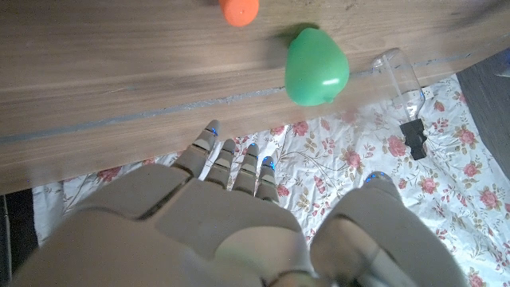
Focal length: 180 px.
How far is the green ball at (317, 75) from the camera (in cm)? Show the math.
True span ≈ 7.5 cm
Edges: (288, 45), (337, 95)
Span in the image = √((337 − 288)² + (95 − 45)²) = 70 px
Distance = focal length × true span ÷ span in the image = 180 × 7.5 ÷ 70 = 19.3 cm
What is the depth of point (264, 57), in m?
0.22
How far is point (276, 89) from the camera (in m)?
0.32
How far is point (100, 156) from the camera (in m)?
0.35
